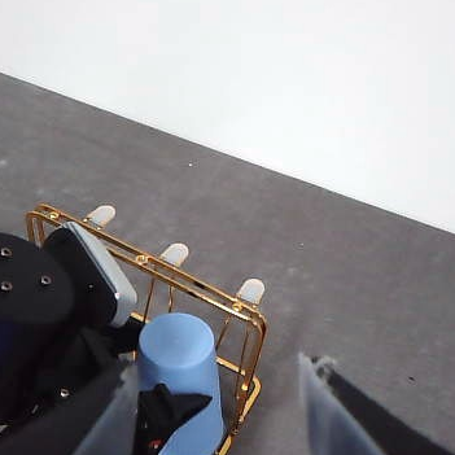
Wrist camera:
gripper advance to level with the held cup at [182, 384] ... 17.7cm
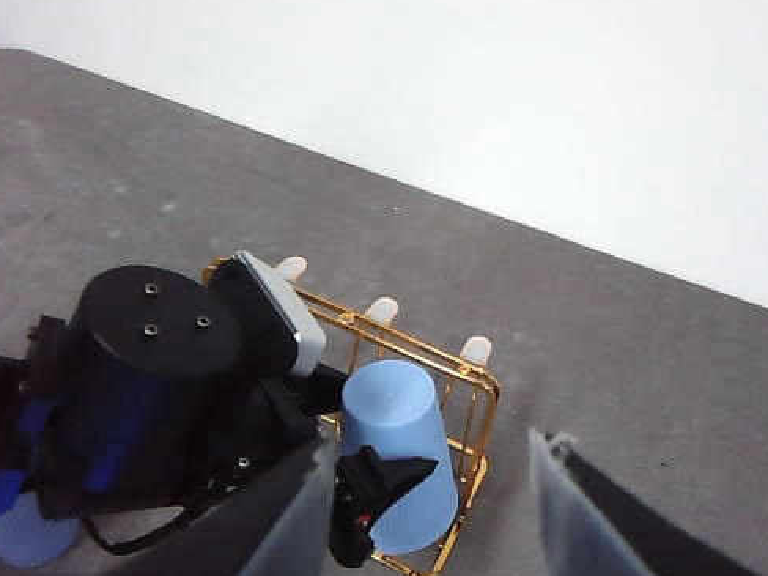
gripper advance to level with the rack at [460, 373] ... 33.3cm
